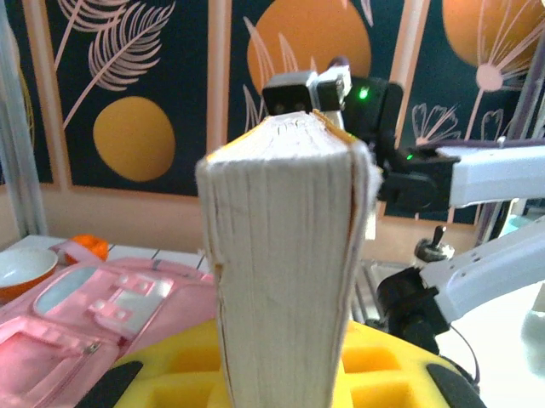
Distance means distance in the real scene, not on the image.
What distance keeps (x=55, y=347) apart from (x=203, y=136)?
454 millimetres

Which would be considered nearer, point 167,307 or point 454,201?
point 454,201

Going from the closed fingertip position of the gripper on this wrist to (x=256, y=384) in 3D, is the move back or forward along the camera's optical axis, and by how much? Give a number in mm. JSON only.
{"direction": "back", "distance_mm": 35}

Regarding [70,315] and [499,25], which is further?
[499,25]

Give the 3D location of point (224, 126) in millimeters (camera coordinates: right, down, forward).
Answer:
(-96, -164, 695)

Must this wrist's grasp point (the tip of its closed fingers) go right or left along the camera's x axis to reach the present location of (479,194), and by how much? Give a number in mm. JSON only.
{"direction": "right", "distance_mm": 215}

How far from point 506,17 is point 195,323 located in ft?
2.351

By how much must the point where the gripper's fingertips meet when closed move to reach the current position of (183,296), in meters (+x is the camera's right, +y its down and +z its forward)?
(-0.130, 0.099, 0.399)

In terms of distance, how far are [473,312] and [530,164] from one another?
0.394 m

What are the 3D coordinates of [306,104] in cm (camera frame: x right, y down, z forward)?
(2.7, -7.8, 25.8)

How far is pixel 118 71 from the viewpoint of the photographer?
667 millimetres

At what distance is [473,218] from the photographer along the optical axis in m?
0.719

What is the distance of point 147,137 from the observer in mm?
713

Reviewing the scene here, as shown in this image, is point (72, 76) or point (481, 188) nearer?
point (481, 188)

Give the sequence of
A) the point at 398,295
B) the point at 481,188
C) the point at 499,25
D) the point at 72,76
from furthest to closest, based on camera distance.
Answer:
1. the point at 72,76
2. the point at 499,25
3. the point at 398,295
4. the point at 481,188

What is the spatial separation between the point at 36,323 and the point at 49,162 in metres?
0.446

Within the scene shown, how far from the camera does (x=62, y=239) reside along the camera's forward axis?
29.24 inches

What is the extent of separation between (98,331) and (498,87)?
0.778m

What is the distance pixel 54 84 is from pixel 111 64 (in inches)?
5.30

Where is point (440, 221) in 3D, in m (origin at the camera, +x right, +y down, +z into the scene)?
(0.370, 0.034, 0.730)

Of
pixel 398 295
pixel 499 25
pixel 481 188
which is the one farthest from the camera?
pixel 499 25

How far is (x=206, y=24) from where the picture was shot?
0.623 metres

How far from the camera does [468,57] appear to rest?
0.609m

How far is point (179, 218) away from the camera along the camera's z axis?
76.6 cm

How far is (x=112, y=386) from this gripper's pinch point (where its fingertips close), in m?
0.046

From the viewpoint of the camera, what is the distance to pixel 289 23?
0.612 m

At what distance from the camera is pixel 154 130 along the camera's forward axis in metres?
0.707
